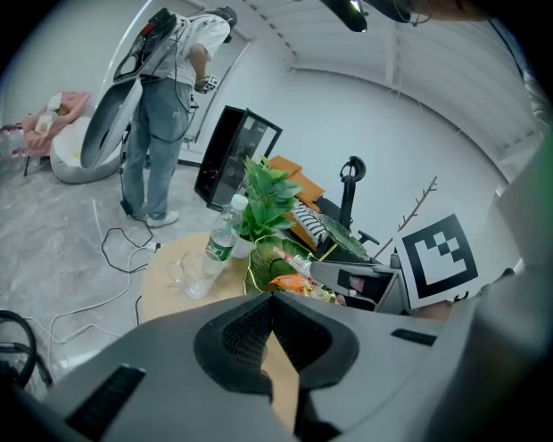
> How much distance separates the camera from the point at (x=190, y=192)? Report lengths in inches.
59.7 inches
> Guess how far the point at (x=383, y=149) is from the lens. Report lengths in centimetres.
145.0 centimetres
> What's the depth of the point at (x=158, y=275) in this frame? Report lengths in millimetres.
246 millimetres
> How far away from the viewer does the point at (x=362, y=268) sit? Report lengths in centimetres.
12.5 centimetres
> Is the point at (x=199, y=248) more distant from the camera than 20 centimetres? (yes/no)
yes
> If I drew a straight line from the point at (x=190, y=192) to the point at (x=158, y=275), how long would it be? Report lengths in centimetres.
158.9 centimetres
